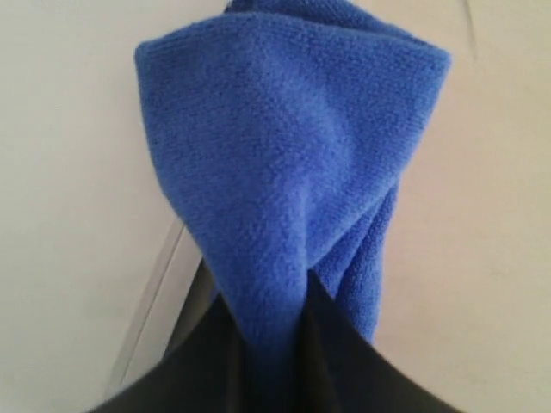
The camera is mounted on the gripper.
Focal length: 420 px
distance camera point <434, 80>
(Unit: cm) 11.9 cm
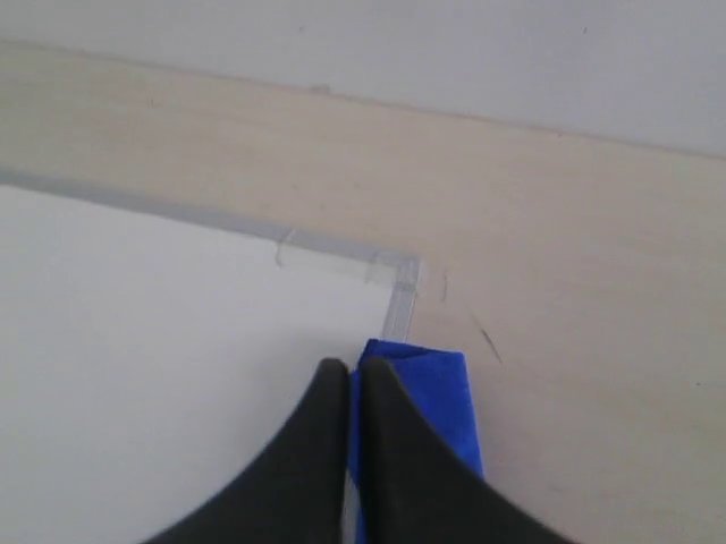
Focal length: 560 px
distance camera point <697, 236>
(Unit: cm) 42.6 cm
